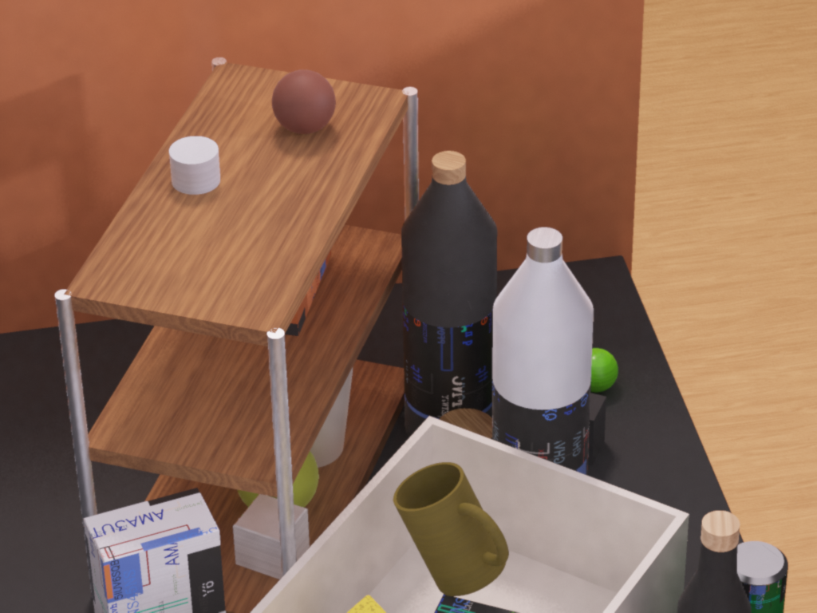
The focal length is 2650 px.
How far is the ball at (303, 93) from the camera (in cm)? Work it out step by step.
True size: about 5.6 cm
Endpoints: (303, 69), (303, 133)
Size in the image = 133 - 69 = 64 px
Depth = focal length * true size / size in the image = 2650 * 5.6 / 64 = 231.9 cm
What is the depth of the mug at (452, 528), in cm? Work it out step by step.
True size: about 11.4 cm
Endpoints: (422, 468), (483, 587)
Size in the image = sqrt((483 - 422)^2 + (587 - 468)^2) = 134 px
Depth = focal length * true size / size in the image = 2650 * 11.4 / 134 = 225.4 cm
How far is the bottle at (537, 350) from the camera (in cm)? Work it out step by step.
True size: about 8.6 cm
Endpoints: (493, 349), (591, 352)
Size in the image = sqrt((591 - 493)^2 + (352 - 349)^2) = 98 px
Depth = focal length * true size / size in the image = 2650 * 8.6 / 98 = 232.6 cm
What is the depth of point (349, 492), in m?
2.464
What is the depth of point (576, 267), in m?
2.758
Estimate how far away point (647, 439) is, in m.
2.541
